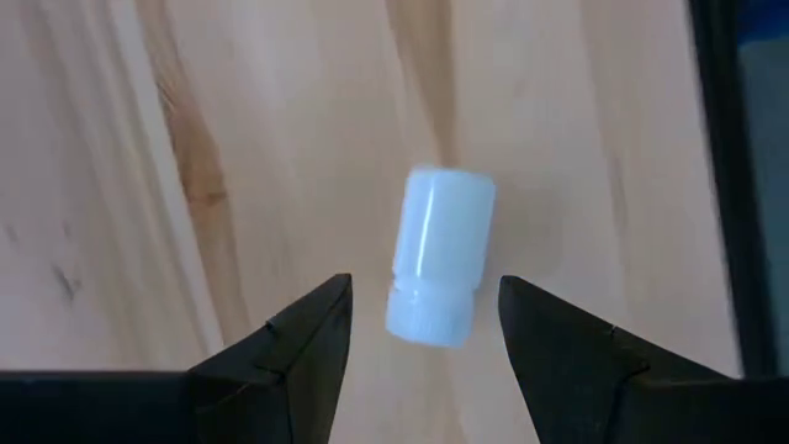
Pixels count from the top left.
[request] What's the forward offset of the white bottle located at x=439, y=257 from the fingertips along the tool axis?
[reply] Roughly 0.017 m.
